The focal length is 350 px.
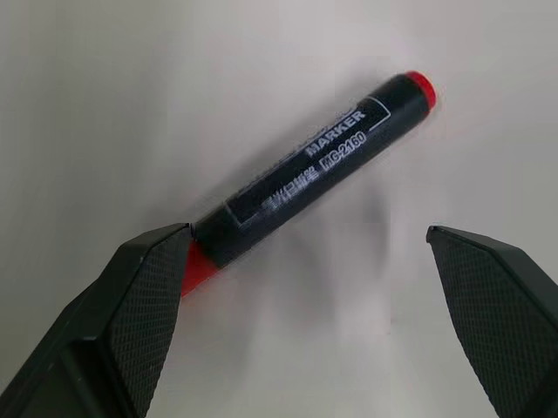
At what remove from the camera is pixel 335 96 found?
0.135 meters

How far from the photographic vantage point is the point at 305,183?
0.392 feet

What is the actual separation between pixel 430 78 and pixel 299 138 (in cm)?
5.6

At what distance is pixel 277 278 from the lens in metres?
0.123

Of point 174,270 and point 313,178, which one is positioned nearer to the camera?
point 174,270

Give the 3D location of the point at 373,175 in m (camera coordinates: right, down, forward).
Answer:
(0.037, -0.012, 0.128)

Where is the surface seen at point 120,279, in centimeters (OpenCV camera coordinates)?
(-2.9, 1.3, 6.4)

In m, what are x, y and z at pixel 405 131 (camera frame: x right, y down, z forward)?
(0.048, -0.029, 0.126)

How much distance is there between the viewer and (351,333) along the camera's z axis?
118 millimetres

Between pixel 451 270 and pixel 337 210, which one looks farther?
pixel 337 210

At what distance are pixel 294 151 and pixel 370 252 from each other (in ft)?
0.149

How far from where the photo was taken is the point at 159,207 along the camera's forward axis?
0.424 ft

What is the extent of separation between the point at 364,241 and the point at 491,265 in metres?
0.054

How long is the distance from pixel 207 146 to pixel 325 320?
0.257ft

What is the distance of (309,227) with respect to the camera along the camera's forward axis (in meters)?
0.126

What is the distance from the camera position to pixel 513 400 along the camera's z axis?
65 millimetres

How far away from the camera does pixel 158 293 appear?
7.5cm

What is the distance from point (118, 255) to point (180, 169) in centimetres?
6.7

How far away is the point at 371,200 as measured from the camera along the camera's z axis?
12.6 cm

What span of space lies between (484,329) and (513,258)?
0.017 m

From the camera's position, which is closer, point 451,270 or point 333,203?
point 451,270
